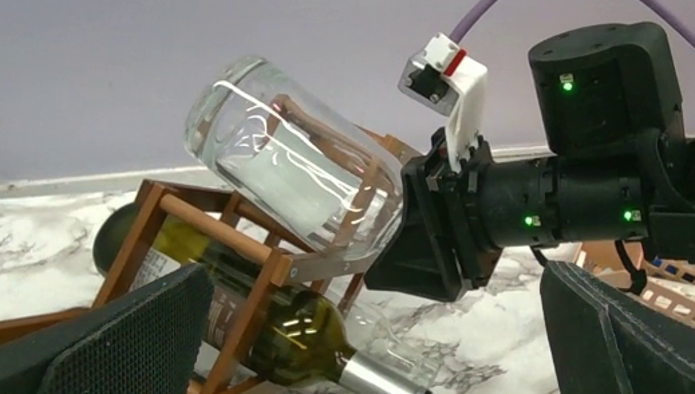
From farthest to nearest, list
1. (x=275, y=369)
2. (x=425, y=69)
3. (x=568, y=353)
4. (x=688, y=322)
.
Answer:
(x=688, y=322) → (x=275, y=369) → (x=425, y=69) → (x=568, y=353)

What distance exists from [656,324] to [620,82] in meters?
0.223

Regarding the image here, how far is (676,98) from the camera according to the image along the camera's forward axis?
0.301 metres

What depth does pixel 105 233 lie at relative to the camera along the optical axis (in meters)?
0.471

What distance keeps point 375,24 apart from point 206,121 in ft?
1.084

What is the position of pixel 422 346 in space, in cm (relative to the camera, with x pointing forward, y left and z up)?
(61.7, -8.1, -16.0)

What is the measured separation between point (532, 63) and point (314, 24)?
1.389 feet

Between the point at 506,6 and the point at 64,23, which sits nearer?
the point at 64,23

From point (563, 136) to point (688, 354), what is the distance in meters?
0.248

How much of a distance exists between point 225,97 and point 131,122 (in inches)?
13.56

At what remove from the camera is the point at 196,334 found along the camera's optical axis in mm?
143

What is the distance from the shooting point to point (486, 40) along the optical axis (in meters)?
0.749

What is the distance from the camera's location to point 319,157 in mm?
430

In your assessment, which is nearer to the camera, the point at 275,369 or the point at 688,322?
the point at 275,369

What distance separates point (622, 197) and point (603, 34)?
0.090 meters

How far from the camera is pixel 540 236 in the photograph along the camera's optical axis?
349mm

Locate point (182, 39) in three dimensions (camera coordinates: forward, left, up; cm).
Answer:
(67.2, 18.3, 17.7)

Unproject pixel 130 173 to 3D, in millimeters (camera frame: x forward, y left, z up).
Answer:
(779, 278, 30)

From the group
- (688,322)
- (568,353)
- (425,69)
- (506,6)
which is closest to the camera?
(568,353)

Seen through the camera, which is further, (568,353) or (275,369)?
(275,369)

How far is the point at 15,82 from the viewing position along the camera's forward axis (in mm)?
672

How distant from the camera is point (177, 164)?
2.604 feet

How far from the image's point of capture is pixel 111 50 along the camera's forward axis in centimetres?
66.6
